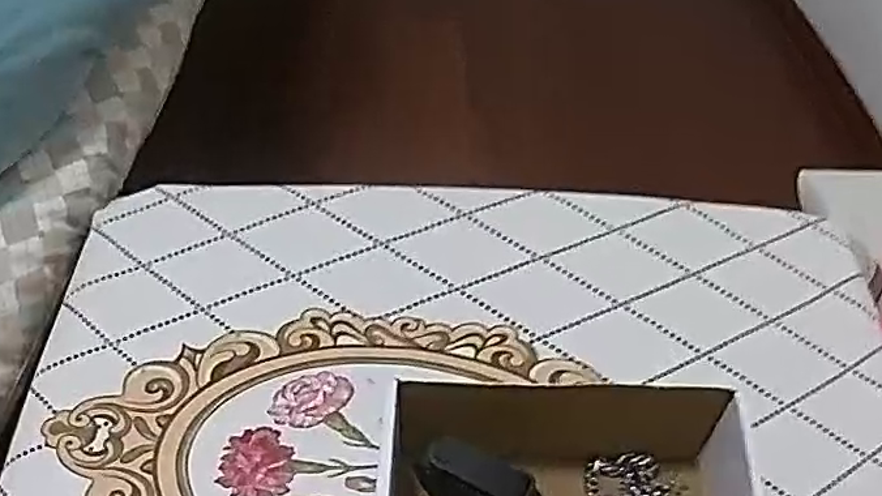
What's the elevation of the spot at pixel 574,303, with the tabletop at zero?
0.000 meters

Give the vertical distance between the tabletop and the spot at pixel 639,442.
0.022 meters

